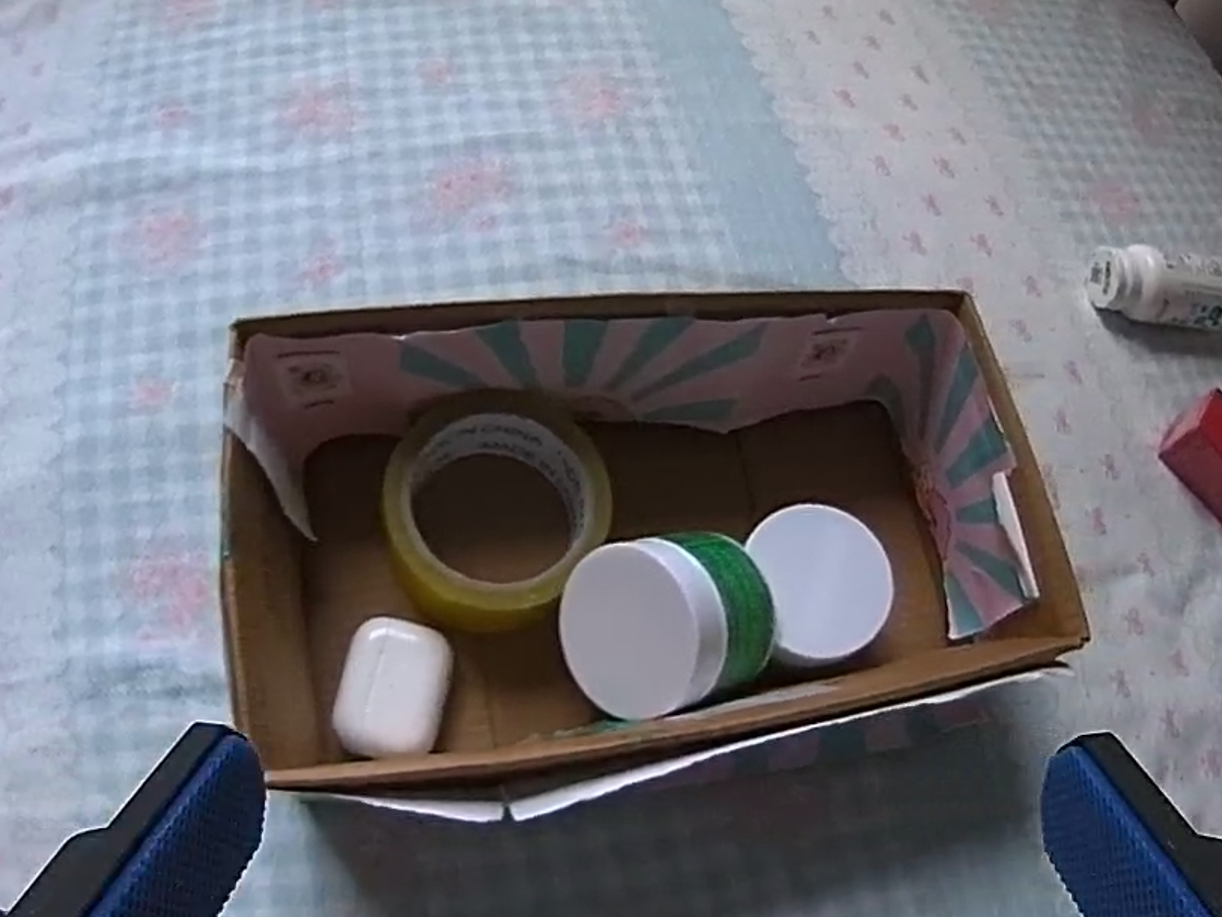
Is the white jar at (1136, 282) lost if only the left half of the frame is kept?

Yes.

If you widened the canvas to add room next to the white jar on the side away from the yellow tape roll, which edge would you extend, right or left?

Right.

